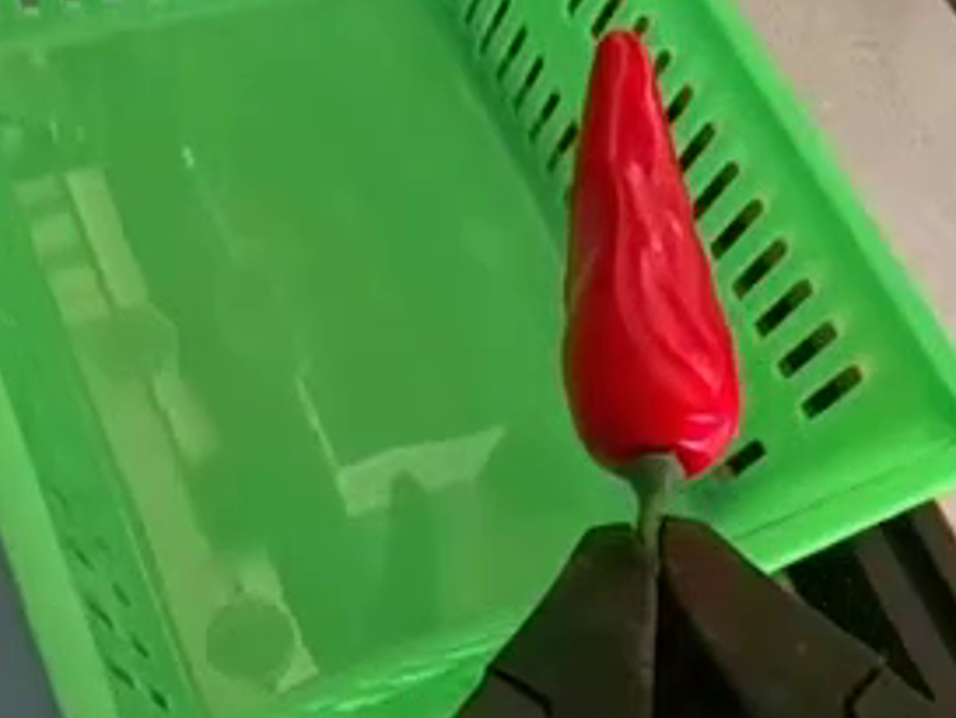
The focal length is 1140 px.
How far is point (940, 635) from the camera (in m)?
0.18
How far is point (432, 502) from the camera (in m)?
0.18
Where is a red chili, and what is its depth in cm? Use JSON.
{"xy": [649, 366], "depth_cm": 11.2}
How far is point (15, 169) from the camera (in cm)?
18.7
